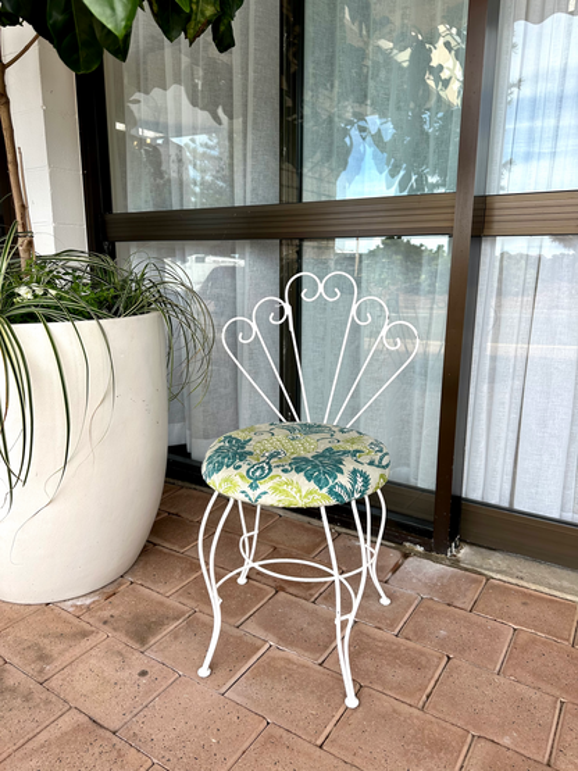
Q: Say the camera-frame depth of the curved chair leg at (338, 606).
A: Roughly 1.3 m.
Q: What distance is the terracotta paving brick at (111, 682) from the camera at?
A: Roughly 1.4 m.
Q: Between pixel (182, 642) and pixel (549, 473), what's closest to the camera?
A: Pixel (182, 642).
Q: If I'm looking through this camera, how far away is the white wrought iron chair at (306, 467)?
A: Roughly 1.3 m.
